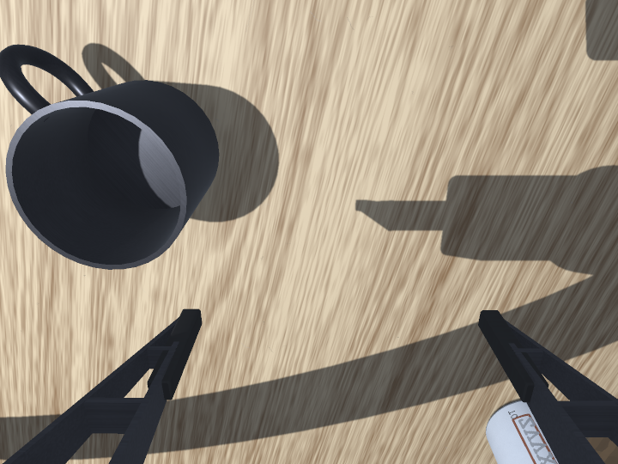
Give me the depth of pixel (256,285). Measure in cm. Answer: I'd estimate 34 centimeters.
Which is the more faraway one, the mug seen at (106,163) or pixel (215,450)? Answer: pixel (215,450)
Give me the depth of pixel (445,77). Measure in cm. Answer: Pixel (445,77) sits about 28 centimeters away.
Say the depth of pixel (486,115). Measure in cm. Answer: Its depth is about 29 centimeters.
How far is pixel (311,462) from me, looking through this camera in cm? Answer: Somewhere near 42 centimeters.
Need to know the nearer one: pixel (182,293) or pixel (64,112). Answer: Closer: pixel (64,112)
